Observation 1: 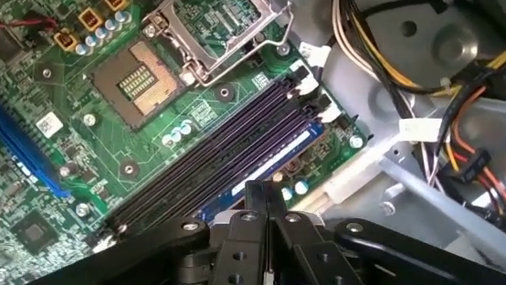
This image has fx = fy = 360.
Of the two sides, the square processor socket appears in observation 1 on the left.
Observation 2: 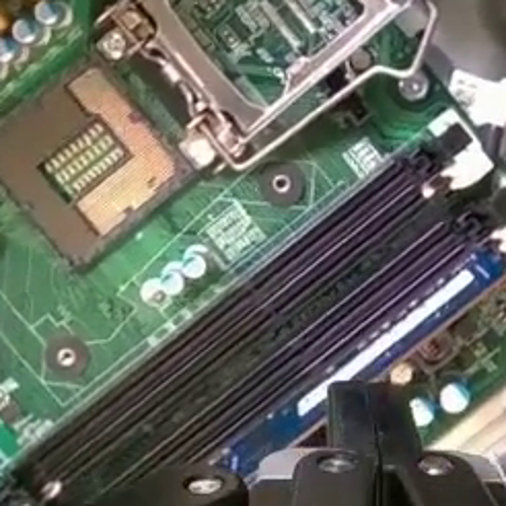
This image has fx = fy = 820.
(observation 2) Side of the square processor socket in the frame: left.
